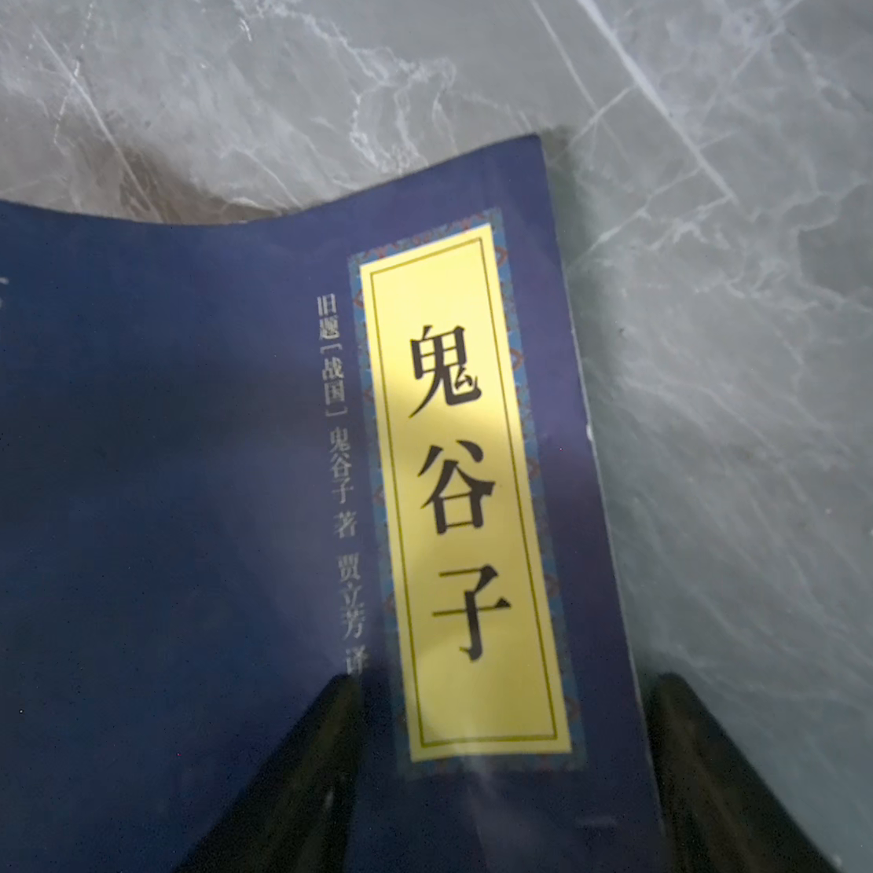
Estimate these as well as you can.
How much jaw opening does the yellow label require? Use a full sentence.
Measured across, the yellow label comes to 1.1 inches.
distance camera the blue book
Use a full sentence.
In camera coordinates, the blue book has a depth of 4.0 inches.
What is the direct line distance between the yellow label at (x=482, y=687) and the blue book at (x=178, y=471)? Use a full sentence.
distance from the yellow label at (x=482, y=687) to the blue book at (x=178, y=471) is roughly 2.7 inches
